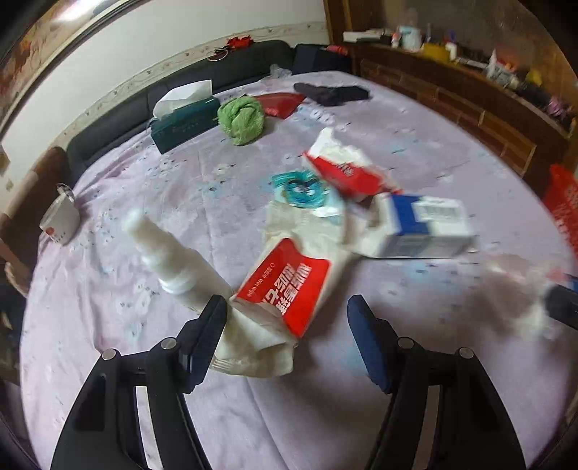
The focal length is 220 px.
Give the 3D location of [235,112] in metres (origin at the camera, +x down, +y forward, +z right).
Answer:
(-0.191, 0.285, -0.078)

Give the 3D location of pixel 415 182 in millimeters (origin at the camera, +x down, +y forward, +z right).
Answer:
(-62, 204, 137)

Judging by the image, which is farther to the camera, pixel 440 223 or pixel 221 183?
pixel 221 183

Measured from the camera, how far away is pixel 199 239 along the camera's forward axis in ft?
0.66

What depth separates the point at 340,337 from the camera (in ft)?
0.43

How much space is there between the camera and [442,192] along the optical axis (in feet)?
0.63

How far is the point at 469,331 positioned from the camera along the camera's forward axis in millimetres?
112

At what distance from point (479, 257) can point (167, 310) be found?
27.5cm

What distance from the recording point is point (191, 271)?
9.9 cm

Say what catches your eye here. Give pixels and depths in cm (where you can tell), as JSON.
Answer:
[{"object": "dark green tissue box", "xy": [184, 120], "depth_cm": 32.9}, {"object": "white spray bottle", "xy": [173, 260]}, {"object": "red pouch", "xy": [280, 103], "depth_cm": 34.7}, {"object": "teal plastic ring", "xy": [299, 190]}, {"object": "balled green cloth", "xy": [242, 119], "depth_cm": 27.8}, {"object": "white mug", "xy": [60, 220]}]

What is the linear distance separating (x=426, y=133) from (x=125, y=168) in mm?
551

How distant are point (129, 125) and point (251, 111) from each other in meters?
1.33

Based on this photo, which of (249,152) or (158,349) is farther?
(249,152)

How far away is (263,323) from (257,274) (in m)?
0.03

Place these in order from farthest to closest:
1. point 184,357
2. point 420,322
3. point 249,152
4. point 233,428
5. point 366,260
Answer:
point 249,152, point 366,260, point 420,322, point 233,428, point 184,357

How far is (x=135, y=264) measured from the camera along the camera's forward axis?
7.73 inches

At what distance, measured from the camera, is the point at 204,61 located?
989 millimetres

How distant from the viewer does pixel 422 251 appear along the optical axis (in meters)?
0.14
